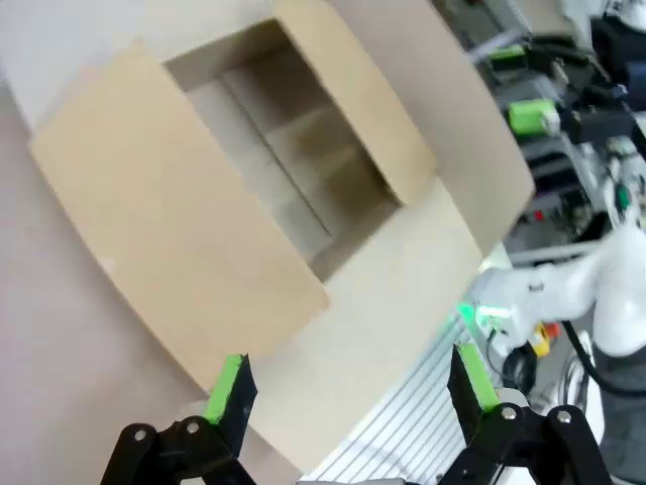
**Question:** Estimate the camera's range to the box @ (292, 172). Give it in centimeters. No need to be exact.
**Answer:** Approx. 44 cm

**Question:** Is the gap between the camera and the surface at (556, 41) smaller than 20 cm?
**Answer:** No

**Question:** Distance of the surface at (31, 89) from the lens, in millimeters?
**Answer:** Approx. 206 mm

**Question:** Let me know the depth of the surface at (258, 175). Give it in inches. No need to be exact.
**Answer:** Approx. 16 in

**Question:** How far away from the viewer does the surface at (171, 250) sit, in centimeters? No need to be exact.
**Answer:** Approx. 24 cm

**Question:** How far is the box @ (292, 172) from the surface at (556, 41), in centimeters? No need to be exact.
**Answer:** Approx. 33 cm

